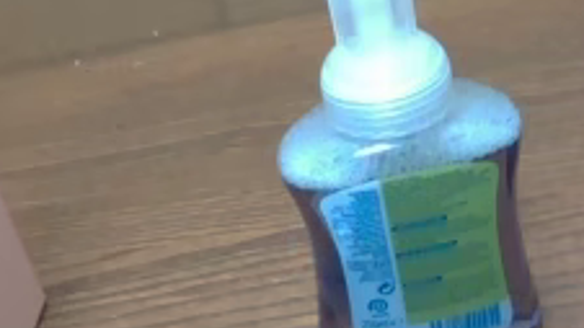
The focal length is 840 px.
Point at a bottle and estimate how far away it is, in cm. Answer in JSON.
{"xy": [401, 151], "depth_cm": 26.9}
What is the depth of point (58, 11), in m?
0.650
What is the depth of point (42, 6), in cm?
65.1
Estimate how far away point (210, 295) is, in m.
0.383
